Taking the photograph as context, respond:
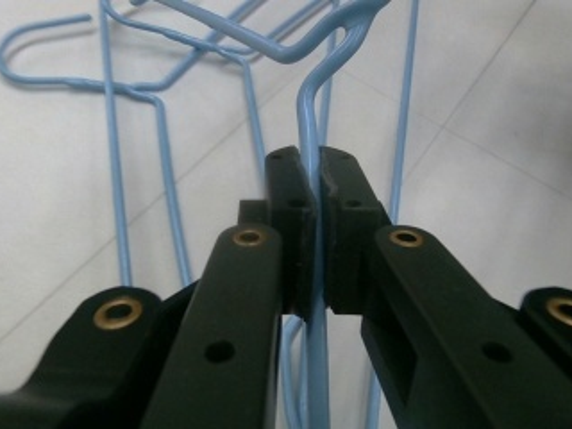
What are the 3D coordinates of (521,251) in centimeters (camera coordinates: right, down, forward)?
(11.8, 1.8, 19.5)

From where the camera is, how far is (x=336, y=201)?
90 millimetres

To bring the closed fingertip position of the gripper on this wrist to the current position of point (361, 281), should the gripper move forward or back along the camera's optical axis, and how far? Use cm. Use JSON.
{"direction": "back", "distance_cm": 1.8}

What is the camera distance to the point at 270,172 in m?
0.105

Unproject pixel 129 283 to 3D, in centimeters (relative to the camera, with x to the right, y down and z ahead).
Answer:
(-6.8, 3.0, 16.8)

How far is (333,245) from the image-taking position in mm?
89

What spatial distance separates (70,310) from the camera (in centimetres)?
16.1

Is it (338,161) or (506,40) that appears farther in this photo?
(506,40)

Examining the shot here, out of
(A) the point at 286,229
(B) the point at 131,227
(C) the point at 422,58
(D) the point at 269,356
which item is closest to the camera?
(D) the point at 269,356

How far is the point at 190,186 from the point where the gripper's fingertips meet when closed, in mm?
103

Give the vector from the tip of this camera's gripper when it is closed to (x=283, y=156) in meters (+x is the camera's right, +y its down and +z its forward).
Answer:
(-0.004, -0.013, 0.007)

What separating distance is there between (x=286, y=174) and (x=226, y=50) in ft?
0.575

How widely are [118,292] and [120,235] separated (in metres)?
0.122

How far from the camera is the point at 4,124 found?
0.675ft

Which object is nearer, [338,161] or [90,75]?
[338,161]

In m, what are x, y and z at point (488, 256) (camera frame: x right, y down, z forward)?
(0.100, 0.021, 0.192)

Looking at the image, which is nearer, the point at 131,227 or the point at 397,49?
the point at 131,227

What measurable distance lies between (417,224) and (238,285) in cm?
15.0

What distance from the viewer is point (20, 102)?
0.214m

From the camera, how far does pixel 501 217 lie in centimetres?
20.4

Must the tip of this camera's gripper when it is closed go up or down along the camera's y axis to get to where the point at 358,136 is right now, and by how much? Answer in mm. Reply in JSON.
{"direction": "up", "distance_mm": 40}

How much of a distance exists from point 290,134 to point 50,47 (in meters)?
0.161

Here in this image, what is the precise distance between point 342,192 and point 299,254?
18 millimetres

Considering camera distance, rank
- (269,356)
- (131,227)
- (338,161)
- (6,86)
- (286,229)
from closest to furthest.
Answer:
(269,356) < (286,229) < (338,161) < (131,227) < (6,86)

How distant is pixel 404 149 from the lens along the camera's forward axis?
22.2cm

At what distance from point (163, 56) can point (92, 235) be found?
12.7 centimetres

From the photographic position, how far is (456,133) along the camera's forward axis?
23.1 centimetres
